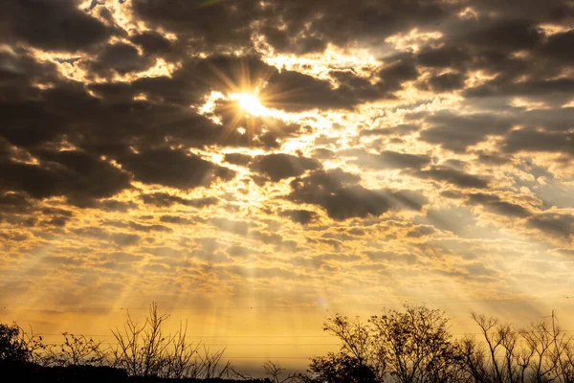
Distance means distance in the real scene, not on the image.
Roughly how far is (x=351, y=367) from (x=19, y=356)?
163 ft

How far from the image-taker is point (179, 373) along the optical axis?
29.0 metres

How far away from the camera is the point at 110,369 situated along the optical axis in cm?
3145

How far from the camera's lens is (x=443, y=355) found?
257 feet

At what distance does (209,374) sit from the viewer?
26.5 m

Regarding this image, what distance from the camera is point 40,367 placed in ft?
104

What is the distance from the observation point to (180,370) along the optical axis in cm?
2873

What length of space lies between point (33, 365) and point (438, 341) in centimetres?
5972

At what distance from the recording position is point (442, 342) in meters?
79.0

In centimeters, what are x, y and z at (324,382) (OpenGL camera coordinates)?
(511, -2580, -7350)

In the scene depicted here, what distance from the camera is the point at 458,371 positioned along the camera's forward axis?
78.3m

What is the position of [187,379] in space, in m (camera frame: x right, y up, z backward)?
(-5.98, -11.25, -32.53)

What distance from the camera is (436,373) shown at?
77.6 meters

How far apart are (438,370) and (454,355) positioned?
312 centimetres

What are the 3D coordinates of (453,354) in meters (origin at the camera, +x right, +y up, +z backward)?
(24.02, -23.47, -78.25)
